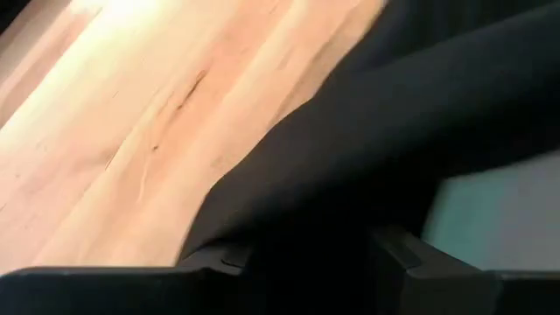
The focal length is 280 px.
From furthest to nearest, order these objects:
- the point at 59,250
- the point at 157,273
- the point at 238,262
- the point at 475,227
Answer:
1. the point at 59,250
2. the point at 475,227
3. the point at 238,262
4. the point at 157,273

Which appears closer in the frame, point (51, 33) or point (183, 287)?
point (183, 287)

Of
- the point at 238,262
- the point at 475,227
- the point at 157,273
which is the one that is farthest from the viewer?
the point at 475,227

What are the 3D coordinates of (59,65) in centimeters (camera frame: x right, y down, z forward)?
(-17.9, -7.6, 22.5)

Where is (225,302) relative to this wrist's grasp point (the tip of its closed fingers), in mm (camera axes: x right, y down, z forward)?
(-18, 0, -72)

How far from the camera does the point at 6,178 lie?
8.30 inches

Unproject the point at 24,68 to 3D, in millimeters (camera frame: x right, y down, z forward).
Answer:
(-208, -73, 226)

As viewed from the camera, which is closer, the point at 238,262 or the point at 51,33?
the point at 238,262

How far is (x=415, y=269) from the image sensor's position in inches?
2.27

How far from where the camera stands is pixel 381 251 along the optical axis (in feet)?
0.225

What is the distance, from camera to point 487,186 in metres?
0.136

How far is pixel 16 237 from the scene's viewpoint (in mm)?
203

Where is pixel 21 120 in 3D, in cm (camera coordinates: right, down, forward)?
(-20.3, -3.1, 21.8)

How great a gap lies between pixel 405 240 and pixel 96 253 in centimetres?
20.8

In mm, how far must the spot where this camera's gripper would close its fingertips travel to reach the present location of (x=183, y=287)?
79

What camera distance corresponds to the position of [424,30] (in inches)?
6.14

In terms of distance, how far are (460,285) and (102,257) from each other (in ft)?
0.719

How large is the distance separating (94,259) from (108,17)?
0.622 ft

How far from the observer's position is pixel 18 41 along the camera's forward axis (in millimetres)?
230

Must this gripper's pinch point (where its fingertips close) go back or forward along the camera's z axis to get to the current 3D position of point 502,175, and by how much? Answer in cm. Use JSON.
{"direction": "forward", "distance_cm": 2.7}

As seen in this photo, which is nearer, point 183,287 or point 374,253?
point 183,287

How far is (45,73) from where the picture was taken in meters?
0.224

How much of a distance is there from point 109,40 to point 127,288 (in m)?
0.254

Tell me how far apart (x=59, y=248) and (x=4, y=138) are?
98 mm

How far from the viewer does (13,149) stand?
0.214 m

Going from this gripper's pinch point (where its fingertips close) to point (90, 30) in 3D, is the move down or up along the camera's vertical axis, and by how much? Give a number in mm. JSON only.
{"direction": "up", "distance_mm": 125}
